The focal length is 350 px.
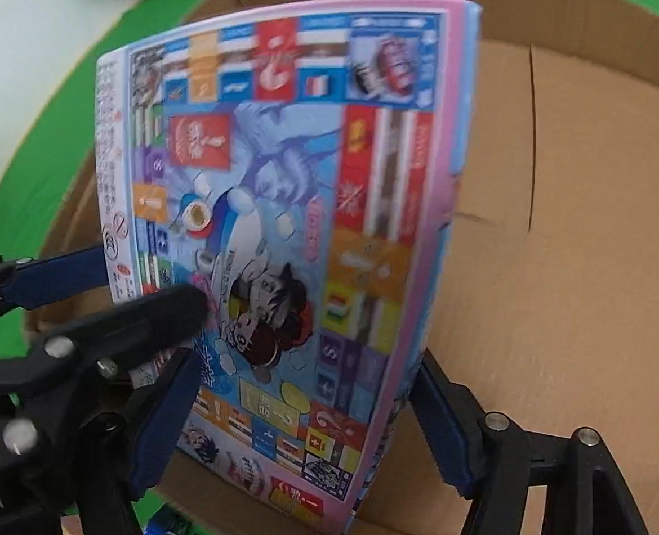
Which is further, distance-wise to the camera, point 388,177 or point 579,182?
point 579,182

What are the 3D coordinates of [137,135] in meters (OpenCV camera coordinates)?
(-0.070, -0.049, 0.108)

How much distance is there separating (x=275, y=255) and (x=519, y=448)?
0.276 feet

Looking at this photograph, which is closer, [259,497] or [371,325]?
[371,325]

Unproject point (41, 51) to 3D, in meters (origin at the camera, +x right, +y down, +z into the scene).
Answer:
(-0.613, -0.477, 0.452)

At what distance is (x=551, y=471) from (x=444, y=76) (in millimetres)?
100

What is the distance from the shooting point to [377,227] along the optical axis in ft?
0.269

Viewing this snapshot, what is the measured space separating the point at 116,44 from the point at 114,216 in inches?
28.46

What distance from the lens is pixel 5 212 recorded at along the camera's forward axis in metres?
0.454

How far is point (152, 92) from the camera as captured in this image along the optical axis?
99 millimetres

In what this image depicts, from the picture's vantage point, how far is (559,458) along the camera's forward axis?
6.8 centimetres

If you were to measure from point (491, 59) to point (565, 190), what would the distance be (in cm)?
14.3

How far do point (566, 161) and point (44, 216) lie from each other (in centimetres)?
61.9

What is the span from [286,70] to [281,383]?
9.6 centimetres

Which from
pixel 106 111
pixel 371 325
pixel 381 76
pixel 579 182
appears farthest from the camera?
pixel 579 182

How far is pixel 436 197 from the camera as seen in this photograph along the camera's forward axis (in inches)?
2.91

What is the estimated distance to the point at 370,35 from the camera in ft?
0.219

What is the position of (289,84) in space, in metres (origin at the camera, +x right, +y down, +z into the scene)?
(-0.009, -0.046, 0.079)

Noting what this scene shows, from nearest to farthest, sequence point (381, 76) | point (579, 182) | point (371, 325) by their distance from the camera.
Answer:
1. point (381, 76)
2. point (371, 325)
3. point (579, 182)

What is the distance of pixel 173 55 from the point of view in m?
0.091

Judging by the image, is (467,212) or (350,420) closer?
(350,420)

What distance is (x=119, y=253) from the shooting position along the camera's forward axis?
132 mm

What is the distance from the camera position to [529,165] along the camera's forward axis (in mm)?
218
